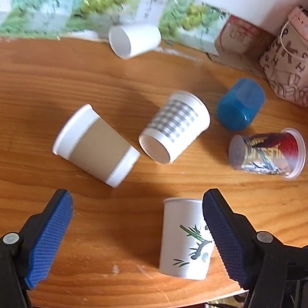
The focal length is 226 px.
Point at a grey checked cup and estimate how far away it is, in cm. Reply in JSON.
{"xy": [173, 127], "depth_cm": 27.8}
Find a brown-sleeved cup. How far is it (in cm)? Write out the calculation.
Pixel: (96, 145)
Opposite edges: (65, 124), (130, 171)
Size in the image = sqrt((130 - 65)^2 + (171 - 124)^2) = 80 px
Real size: about 8.6 cm
Depth = focal length * real size / size in the image = 226 * 8.6 / 80 = 24.3 cm
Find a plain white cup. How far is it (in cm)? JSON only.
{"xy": [132, 39], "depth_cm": 37.5}
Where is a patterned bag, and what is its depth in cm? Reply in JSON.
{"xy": [299, 72], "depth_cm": 42.5}
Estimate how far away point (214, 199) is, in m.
0.10
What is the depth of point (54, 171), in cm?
27.0
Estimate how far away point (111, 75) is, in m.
0.38
